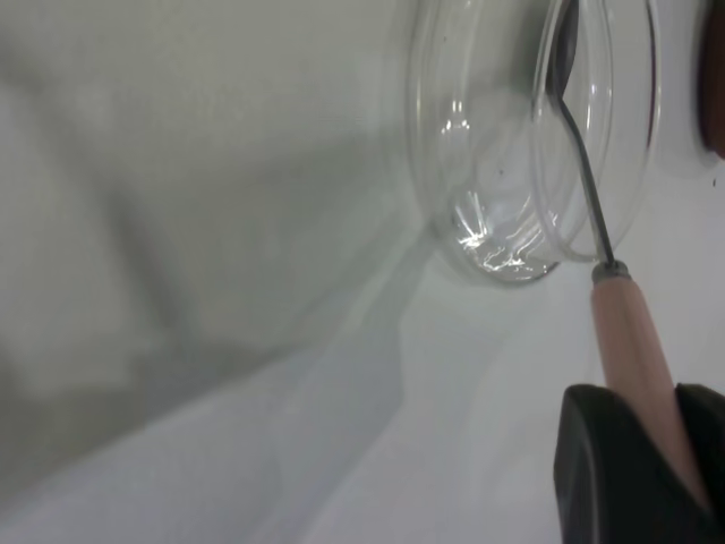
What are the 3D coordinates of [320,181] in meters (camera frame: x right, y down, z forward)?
(-0.010, -0.020, 0.140)

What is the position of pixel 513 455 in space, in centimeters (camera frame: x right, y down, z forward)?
(4.7, 5.7, 22.7)

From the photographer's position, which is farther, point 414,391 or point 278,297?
point 414,391

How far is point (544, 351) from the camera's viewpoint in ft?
0.76

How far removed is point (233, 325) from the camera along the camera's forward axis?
5.02 inches

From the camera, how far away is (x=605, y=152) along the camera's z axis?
0.24 m

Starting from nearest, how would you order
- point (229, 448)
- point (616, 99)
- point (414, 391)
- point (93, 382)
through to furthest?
point (93, 382)
point (229, 448)
point (414, 391)
point (616, 99)

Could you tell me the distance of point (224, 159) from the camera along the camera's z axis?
12.1 centimetres

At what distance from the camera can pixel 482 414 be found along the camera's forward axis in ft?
0.68

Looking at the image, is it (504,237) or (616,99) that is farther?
(616,99)

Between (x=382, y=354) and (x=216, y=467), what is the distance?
5.0 centimetres

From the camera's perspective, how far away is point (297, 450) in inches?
5.74

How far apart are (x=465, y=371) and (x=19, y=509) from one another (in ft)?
0.40

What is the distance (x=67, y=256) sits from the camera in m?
0.10

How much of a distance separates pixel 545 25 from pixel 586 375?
133 mm

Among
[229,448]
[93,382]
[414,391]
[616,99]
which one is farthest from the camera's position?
[616,99]

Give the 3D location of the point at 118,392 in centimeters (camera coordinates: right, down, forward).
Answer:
(-4.0, 1.8, 11.1)

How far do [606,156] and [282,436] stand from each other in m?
0.16

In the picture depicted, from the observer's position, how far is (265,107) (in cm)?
12.6

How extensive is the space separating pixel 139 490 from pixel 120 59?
6.9cm

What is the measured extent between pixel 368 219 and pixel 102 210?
62 mm

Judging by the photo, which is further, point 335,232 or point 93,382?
point 335,232

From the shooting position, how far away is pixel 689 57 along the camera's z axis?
28.8cm
